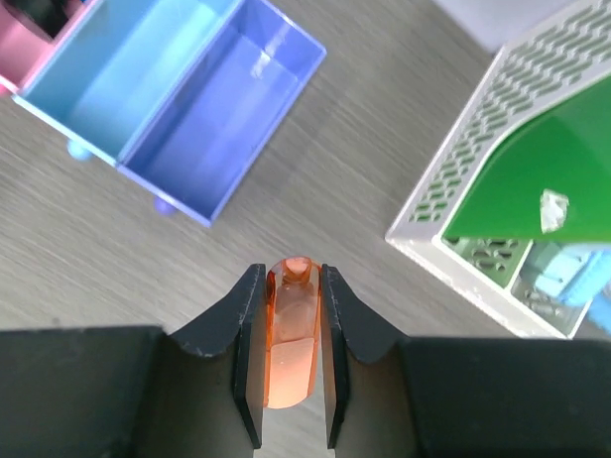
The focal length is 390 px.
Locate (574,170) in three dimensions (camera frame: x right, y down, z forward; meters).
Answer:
(0.154, -0.034, 0.221)

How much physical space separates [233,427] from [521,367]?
6.0 cm

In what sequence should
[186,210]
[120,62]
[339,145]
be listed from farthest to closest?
[339,145], [120,62], [186,210]

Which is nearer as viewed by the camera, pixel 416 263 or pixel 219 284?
pixel 219 284

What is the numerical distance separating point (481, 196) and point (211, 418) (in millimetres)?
285

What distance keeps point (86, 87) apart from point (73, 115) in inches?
1.00

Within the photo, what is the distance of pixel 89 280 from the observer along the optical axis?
0.33m

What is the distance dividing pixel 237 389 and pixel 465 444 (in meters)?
0.06

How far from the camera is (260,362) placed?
11.5 centimetres

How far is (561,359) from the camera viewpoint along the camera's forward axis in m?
0.03

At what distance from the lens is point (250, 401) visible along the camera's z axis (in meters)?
0.09

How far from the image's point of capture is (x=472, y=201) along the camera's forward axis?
11.97 inches

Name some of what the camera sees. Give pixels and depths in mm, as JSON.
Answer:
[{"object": "orange marker", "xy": [290, 336], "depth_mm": 149}]

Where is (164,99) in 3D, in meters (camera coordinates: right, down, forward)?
(-0.100, -0.092, 0.273)

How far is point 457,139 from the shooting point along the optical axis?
0.39 metres

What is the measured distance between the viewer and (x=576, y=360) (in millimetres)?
33

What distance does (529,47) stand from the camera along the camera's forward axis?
372 millimetres

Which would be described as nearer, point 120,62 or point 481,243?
point 120,62
